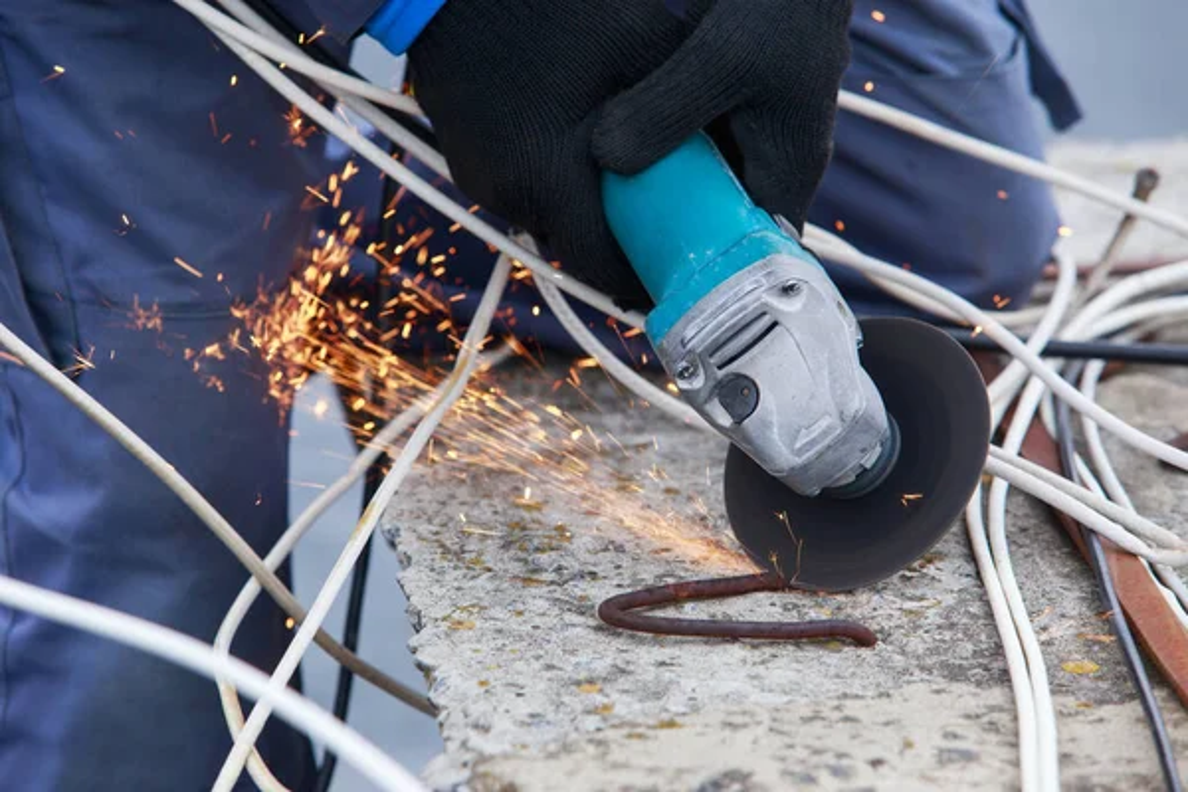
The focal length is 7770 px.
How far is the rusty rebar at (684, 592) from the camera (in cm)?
285.9
